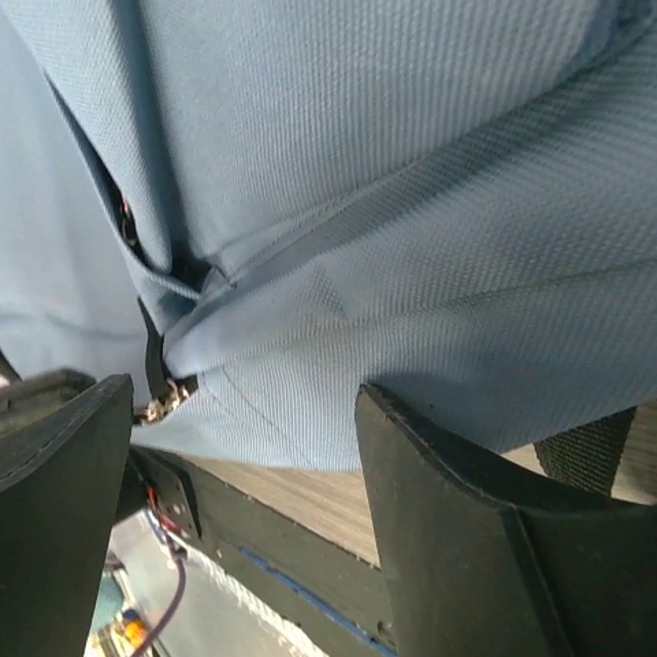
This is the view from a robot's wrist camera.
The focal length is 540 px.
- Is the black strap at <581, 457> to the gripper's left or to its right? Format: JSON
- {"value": "right"}
